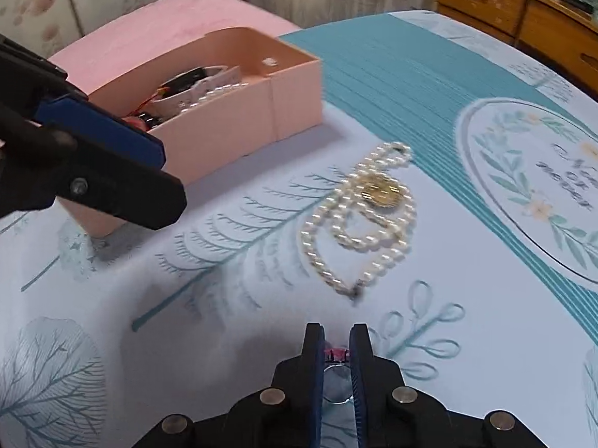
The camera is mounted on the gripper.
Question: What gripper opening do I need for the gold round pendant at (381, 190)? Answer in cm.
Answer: 2.3 centimetres

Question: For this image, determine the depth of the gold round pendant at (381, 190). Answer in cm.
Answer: 17.6 centimetres

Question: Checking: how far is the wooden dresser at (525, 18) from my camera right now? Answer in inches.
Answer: 23.8 inches

